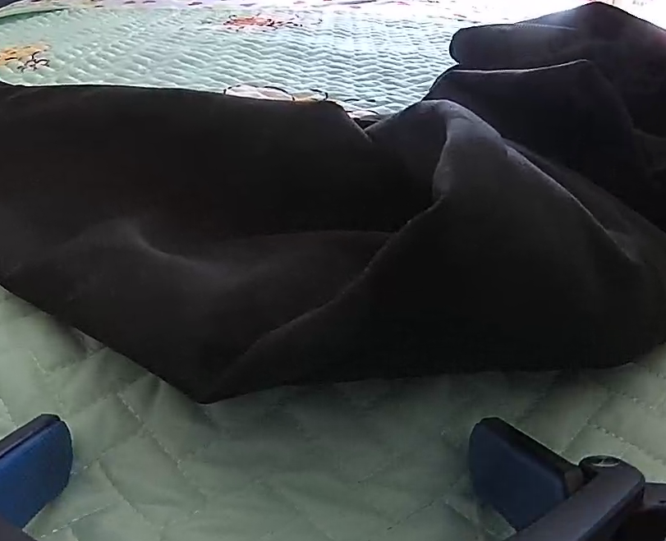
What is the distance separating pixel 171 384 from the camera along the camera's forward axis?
153 millimetres

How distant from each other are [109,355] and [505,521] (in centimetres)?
11.9

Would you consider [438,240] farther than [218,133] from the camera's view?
No

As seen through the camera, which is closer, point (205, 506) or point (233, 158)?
point (205, 506)

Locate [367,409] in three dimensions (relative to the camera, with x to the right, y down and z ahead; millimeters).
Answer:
(10, 37, 162)

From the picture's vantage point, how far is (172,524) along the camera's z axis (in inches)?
4.95

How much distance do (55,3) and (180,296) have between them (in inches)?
42.66

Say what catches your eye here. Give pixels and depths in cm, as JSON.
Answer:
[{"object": "black garment", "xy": [264, 213], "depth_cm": 20.7}]

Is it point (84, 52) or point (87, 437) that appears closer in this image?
point (87, 437)

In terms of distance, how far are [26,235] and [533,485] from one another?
7.50 inches

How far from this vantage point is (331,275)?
167mm

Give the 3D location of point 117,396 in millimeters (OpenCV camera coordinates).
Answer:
(-59, 35, 159)

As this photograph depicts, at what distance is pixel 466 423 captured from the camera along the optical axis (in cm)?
16.0

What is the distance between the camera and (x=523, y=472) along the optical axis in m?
0.12

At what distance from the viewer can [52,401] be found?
15.4 centimetres

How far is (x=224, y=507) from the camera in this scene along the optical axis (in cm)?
13.2

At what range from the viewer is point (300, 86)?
440 mm

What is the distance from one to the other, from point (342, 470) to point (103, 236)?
11.1cm
